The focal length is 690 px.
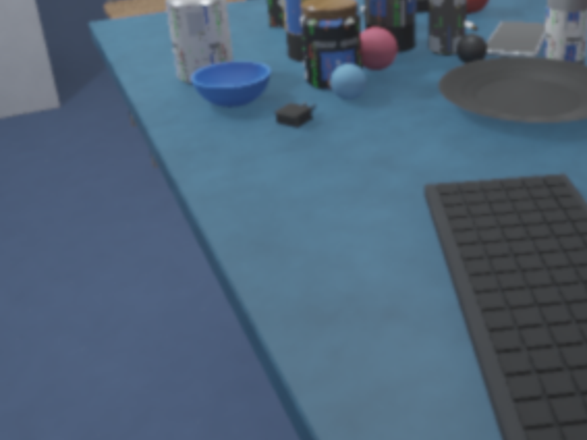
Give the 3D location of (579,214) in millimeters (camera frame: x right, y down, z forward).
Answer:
(227, -3, 528)

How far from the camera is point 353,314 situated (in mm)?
484

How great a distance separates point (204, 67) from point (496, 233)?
47.0cm

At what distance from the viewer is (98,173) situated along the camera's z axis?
2299mm

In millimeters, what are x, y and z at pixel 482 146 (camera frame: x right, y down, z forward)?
(192, -75, 682)

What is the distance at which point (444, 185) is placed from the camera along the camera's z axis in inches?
23.10

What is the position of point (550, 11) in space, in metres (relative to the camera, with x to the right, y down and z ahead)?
(0.327, -0.265, 0.819)

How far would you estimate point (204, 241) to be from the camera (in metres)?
0.60

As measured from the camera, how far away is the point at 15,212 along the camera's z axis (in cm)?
212.5

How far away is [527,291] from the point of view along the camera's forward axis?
0.46 meters

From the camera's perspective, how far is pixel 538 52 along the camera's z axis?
91.5cm

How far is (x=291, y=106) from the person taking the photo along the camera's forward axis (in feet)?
2.53

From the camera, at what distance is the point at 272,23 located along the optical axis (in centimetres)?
110.4
